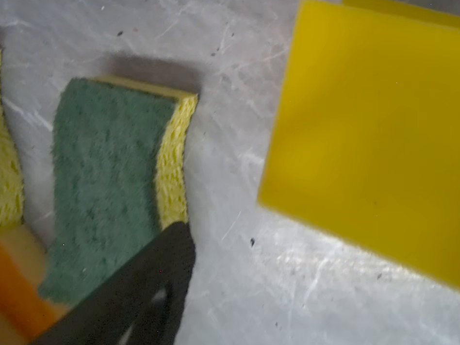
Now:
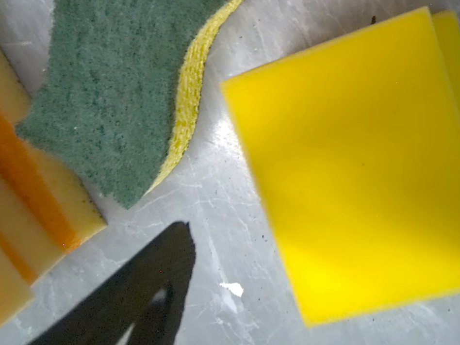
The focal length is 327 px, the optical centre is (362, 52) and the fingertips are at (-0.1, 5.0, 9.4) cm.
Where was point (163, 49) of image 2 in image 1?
[135, 164]
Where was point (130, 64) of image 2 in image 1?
[115, 190]
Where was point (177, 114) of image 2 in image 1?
[163, 221]
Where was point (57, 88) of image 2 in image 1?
[65, 237]
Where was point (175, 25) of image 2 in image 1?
[139, 140]
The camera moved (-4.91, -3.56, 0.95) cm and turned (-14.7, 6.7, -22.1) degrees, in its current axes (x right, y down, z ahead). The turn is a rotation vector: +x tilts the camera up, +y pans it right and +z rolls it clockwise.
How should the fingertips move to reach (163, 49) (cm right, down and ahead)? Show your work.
Same point in image 1: (135, 164)
Lens distortion: small
Without the rotation = (135, 164) rotated by (14.7, -6.7, 22.1) degrees = (67, -22)
Parallax in x = 67 - 163 = -96 px
Pixels from centre = 67 - 362 = -295 px
Depth = (focal length * move right - pixels from centre * move ahead) / parallax = (327 * (-4.91) - (-295) * 0.95) / (-96) = (-1605.57 - (-280.25)) / (-96) = -1325.32 / (-96) = 13.8 cm
Right of the camera = (x - centre x) * depth / focal length = (163 - 362) * 13.8 / 327 = -8.4 cm
Down from the camera = (y - centre y) * depth / focal length = (49 - 52) * 13.8 / 327 = -0.1 cm
From the fingertips = (right, down, depth) - fingertips = (-8.4, -0.1, 13.8) - (-0.1, 5.0, 9.4) = (-8.3, -5.1, 4.4) cm
Between the fingers? no
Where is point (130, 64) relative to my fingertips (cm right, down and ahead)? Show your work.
Same point in image 1: (115, 190)
Lens distortion: small
Without the rotation = (115, 190) rotated by (14.7, -6.7, 22.1) degrees = (39, -4)
Parallax in x = 39 - 130 = -91 px
Pixels from centre = 39 - 362 = -323 px
Depth = (focal length * move right - pixels from centre * move ahead) / parallax = (327 * (-4.91) - (-323) * 0.95) / (-91) = (-1605.57 - (-306.85)) / (-91) = -1298.72 / (-91) = 14.3 cm
Right of the camera = (x - centre x) * depth / focal length = (130 - 362) * 14.3 / 327 = -10.1 cm
Down from the camera = (y - centre y) * depth / focal length = (64 - 52) * 14.3 / 327 = 0.5 cm
From the fingertips = (right, down, depth) - fingertips = (-10.1, 0.5, 14.3) - (-0.1, 5.0, 9.4) = (-10.0, -4.5, 4.9) cm
Between the fingers? no
